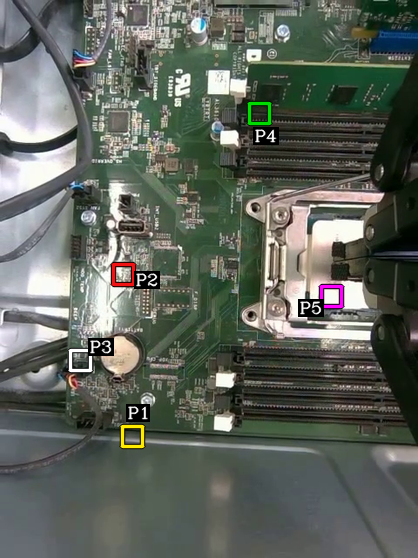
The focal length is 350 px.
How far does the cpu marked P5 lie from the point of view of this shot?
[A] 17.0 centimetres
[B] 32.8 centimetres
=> [A]
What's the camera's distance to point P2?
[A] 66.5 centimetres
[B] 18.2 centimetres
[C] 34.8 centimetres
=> [B]
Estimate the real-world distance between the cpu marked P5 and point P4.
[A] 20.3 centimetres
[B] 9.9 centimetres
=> [B]
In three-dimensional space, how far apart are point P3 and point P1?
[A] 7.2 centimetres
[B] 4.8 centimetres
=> [B]
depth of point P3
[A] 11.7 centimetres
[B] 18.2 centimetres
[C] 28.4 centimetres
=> [B]
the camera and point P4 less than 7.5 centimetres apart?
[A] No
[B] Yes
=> [A]
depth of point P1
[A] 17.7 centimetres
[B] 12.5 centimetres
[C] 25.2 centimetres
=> [A]
